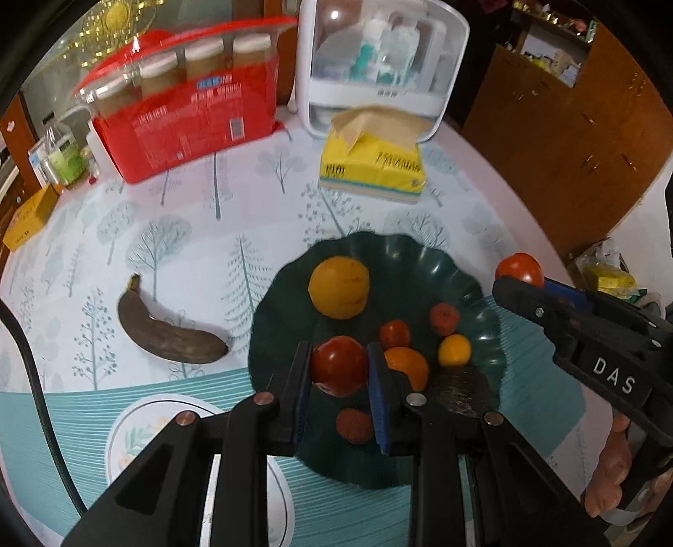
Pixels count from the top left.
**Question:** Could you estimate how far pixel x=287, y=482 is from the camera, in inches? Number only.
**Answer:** 6.5

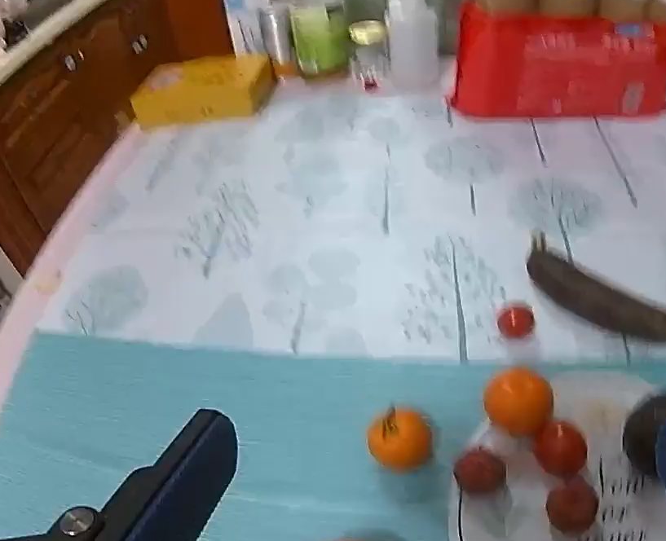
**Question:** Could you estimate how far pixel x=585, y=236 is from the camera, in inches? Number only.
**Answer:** 16.0

